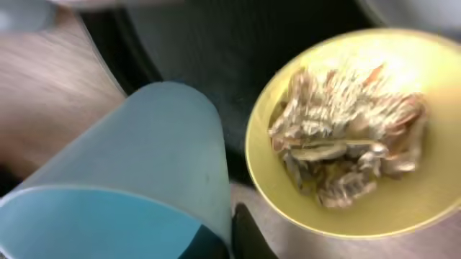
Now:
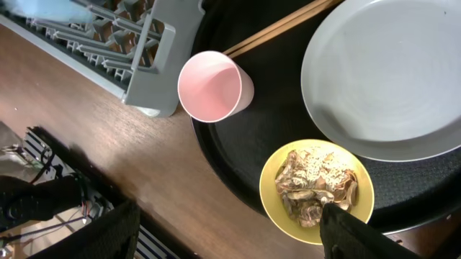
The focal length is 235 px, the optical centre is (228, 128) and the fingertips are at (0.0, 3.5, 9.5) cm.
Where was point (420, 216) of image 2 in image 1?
out of view
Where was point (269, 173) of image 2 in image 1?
[261, 119]
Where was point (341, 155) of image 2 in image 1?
[400, 67]
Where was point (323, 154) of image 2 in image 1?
[363, 69]
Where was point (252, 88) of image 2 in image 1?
out of view
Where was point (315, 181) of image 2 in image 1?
[347, 124]
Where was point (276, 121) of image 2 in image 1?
[263, 10]
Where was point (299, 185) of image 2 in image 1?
[315, 134]
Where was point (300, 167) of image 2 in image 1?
[316, 100]
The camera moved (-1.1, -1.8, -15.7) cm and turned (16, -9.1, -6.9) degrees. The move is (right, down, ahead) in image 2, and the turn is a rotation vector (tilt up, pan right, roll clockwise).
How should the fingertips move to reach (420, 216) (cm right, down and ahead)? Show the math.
Match in image 1: out of view, so can't triangulate
Depth by eye ≈ 24.7 cm
Right of the camera ≈ 20.5 cm
Down from the camera ≈ 9.4 cm
From the fingertips = (right, down, depth) − fingertips = (20.5, 9.4, 24.7) − (0.0, 3.5, 9.5) = (20.5, 5.9, 15.2) cm
Between the fingers? no
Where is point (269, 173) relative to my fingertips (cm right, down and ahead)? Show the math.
Match in image 1: (261, 119)
Lens distortion: small
Without the rotation = (261, 119) rotated by (-16, 9.1, 6.9) degrees = (299, 193)
Disparity in x = 299 − 269 = 30 px
Pixels from centre = 299 − 228 = 71 px
Depth = (focal length × move right − pixels from centre × move ahead) ÷ disparity = (235 × (-1.1) − 71 × (-15.7)) ÷ 30 = (-258.5 − (-1114.7)) ÷ 30 = 856.2 ÷ 30 = 28.5 cm
Right of the camera = (x − centre x) × depth ÷ focal length = (269 − 228) × 28.5 ÷ 235 = 5.0 cm
Down from the camera = (y − centre y) × depth ÷ focal length = (173 − 128) × 28.5 ÷ 235 = 5.5 cm
From the fingertips = (right, down, depth) − fingertips = (5.0, 5.5, 28.5) − (0.0, 3.5, 9.5) = (5.0, 2.0, 19.0) cm
Between the fingers? no
